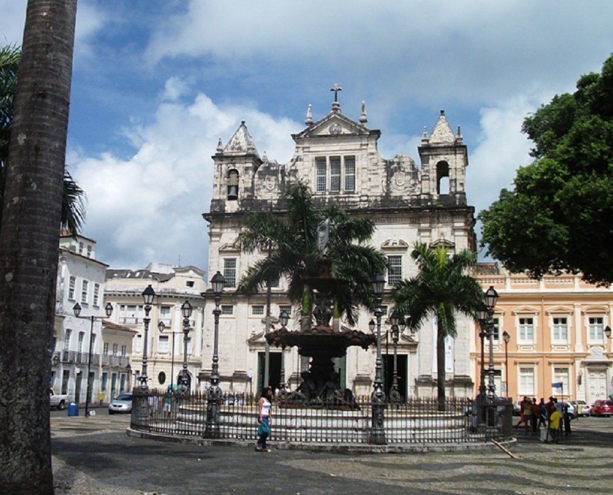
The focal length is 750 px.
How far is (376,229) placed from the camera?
4557cm

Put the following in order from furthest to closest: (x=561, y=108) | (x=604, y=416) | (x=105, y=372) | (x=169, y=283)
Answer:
(x=169, y=283) > (x=105, y=372) > (x=604, y=416) > (x=561, y=108)

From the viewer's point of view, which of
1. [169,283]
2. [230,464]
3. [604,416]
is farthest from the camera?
[169,283]

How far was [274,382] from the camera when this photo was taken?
4603 centimetres

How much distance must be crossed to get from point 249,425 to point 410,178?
29.8 meters

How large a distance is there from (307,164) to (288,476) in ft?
120

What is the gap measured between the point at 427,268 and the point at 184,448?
18.3 metres

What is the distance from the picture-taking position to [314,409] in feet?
61.4

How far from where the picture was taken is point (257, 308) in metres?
46.6

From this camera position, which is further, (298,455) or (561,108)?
(561,108)

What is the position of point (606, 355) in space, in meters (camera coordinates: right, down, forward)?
(19.07, 6.88, 47.84)

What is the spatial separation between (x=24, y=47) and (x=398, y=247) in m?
39.8

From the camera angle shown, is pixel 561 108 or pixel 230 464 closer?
pixel 230 464

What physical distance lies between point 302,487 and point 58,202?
627 cm

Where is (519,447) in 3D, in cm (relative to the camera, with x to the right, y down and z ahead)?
(582, 547, 2051)

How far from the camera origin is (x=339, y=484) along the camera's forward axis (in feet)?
38.7

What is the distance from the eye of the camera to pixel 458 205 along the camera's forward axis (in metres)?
45.4

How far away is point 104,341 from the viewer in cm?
5890

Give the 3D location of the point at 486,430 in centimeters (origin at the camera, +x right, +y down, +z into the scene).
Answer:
(507, 515, 2116)

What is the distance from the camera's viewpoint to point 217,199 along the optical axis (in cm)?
4894

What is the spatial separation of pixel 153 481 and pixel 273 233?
69.3 ft

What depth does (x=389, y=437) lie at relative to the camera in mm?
19011

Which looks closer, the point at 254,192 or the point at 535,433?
the point at 535,433
